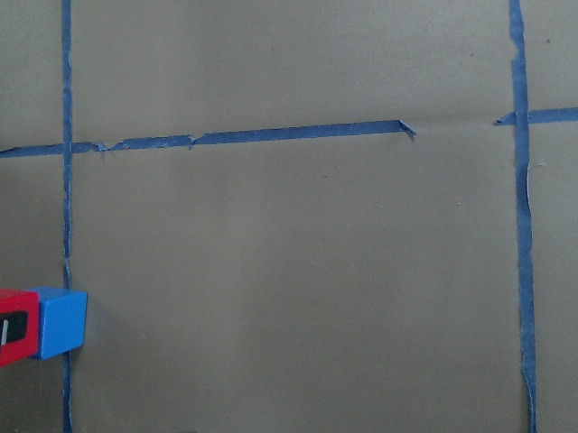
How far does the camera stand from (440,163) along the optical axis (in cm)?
32.7

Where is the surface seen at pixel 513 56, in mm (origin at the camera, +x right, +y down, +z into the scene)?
(172, -122, 318)

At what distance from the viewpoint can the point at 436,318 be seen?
325mm

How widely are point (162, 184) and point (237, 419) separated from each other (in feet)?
0.71

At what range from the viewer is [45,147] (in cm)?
40.1

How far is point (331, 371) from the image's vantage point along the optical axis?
340 millimetres

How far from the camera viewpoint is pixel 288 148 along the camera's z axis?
13.88 inches

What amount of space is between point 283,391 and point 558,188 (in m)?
0.27

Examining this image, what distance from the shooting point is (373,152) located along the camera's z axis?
338 mm

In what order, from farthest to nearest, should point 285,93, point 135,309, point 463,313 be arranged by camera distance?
point 135,309
point 285,93
point 463,313

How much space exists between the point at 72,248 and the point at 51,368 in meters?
0.12

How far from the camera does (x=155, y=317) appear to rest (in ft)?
1.22

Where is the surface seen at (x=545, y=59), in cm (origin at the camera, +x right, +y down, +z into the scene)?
(19.3, -11.7, 31.4)

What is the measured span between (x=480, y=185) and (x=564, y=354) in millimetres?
139

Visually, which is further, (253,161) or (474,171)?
(253,161)

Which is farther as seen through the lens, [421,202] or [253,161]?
[253,161]

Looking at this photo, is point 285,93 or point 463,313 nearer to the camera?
point 463,313

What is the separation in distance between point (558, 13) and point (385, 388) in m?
0.32

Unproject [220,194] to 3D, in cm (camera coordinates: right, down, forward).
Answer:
(-6.0, -1.8, 36.4)

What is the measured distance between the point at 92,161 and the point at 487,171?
0.34 m

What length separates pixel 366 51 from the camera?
13.43 inches

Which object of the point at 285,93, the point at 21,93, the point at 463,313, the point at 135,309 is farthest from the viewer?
the point at 21,93

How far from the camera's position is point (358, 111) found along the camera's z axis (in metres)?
0.34
